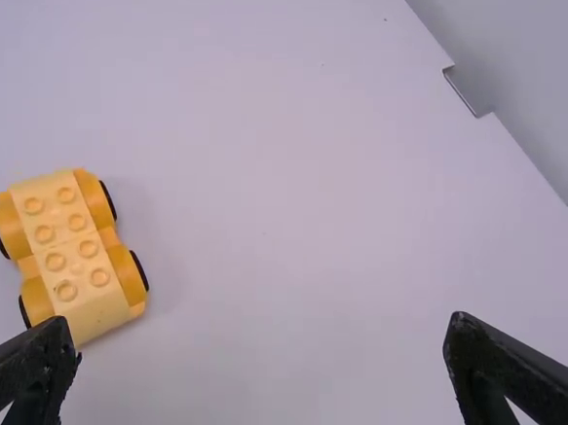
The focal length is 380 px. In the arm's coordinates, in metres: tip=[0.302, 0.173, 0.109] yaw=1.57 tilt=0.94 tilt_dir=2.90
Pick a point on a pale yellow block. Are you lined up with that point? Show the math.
Pale yellow block: pixel (49, 201)
Going straight down, the gripper lands at: (184, 361)
Error right in the picture ~ -0.079 m
Error up in the picture ~ 0.072 m
Picture right, in the arm's axes = (cos(yaw), sin(yaw)) = (cos(1.57), sin(1.57)) = (0.001, 1.000)
Picture up, in the arm's axes = (-sin(yaw), cos(yaw)) = (-1.000, 0.001)
Move = error right * picture right + error up * picture up = -0.079 * (0.001, 1.000) + 0.072 * (-1.000, 0.001) = (-0.072, -0.079) m
Goal = tip + move = (0.302, 0.173) + (-0.072, -0.079) = (0.230, 0.094) m
Length of the move = sqrt((-0.072)**2 + (-0.079)**2) = 0.107 m
Lined up (within 0.02 m)? 0.107 >= 0.02, so no
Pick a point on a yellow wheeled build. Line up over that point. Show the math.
Yellow wheeled build: pixel (54, 221)
Going straight down, the gripper lands at: (184, 361)
Error right in the picture ~ -0.075 m
Error up in the picture ~ 0.062 m
Picture right, in the arm's axes = (cos(yaw), sin(yaw)) = (cos(1.57), sin(1.57)) = (0.001, 1.000)
Picture up, in the arm's axes = (-sin(yaw), cos(yaw)) = (-1.000, 0.001)
Move = error right * picture right + error up * picture up = -0.075 * (0.001, 1.000) + 0.062 * (-1.000, 0.001) = (-0.062, -0.075) m
Goal = tip + move = (0.302, 0.173) + (-0.062, -0.075) = (0.240, 0.098) m
Length of the move = sqrt((-0.062)**2 + (-0.075)**2) = 0.097 m
Lined up before moving (within 0.02 m)? 0.097 >= 0.02, so no
